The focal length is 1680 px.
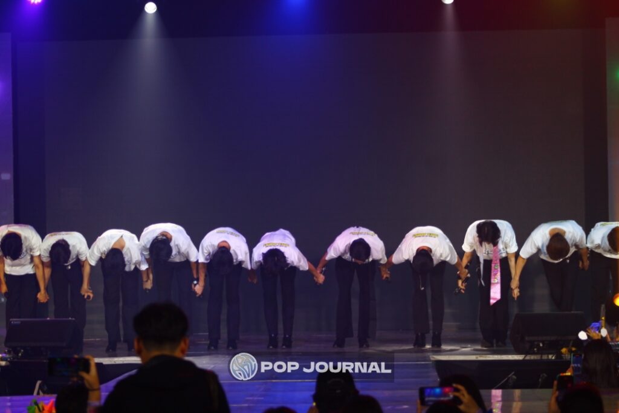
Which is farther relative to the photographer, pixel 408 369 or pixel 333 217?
pixel 333 217

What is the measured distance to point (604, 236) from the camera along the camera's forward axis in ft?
53.9

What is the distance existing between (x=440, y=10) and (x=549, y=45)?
4.35ft

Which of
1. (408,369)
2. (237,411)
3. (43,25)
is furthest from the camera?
(43,25)

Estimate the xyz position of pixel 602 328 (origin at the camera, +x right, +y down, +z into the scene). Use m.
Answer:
(2.31, 0.96, 13.19)

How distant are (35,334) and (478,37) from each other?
24.4ft

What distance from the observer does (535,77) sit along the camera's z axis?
63.5 feet

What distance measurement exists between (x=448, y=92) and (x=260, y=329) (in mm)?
3544

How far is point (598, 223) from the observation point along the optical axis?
16844 millimetres

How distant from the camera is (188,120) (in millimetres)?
19764

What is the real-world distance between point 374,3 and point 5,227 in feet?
17.2

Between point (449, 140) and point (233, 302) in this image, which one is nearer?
point (233, 302)

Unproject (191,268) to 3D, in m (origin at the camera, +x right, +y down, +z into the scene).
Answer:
(-1.23, 0.65, 17.49)

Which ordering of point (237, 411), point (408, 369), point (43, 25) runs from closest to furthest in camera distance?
point (237, 411) → point (408, 369) → point (43, 25)

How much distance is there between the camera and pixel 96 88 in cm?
1972

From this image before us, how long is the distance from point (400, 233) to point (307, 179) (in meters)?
1.27

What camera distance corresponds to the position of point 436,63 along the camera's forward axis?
19464 millimetres

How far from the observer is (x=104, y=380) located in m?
13.2

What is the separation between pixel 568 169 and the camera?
19329mm

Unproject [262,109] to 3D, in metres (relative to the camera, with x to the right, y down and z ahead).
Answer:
(-0.56, -1.14, 19.76)

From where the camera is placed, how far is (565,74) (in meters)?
19.3

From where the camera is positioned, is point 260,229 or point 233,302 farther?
point 260,229

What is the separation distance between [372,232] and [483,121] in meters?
3.61
